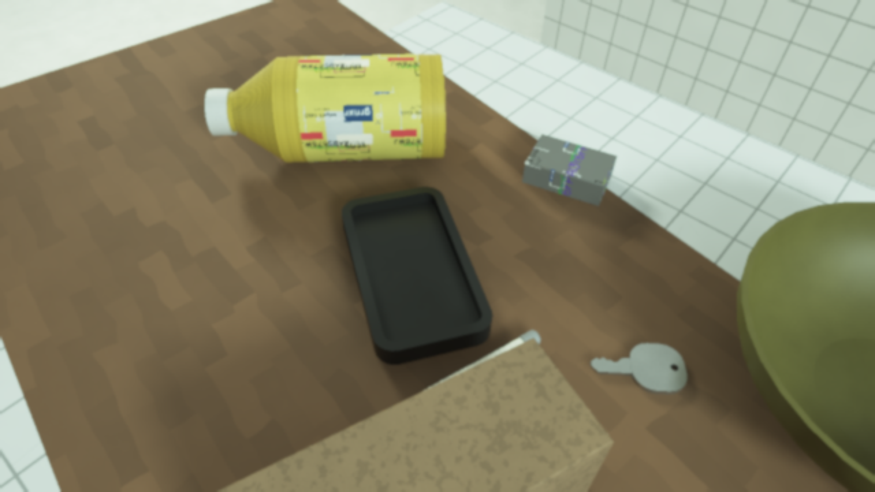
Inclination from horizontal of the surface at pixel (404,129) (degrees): 78
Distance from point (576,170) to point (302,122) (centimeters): 17.5
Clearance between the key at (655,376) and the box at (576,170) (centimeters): 10.6
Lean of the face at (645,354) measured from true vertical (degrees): 90
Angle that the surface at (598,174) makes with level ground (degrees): 0
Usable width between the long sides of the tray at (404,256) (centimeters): 5.3
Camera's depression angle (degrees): 48
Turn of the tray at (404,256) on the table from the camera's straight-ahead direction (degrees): 17
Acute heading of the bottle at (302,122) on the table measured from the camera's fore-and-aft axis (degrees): 85
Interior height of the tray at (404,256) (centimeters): 0.8
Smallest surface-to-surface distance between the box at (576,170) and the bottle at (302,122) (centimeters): 5.3
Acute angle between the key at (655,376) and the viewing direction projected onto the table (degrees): 88
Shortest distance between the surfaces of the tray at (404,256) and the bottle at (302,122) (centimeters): 2.6
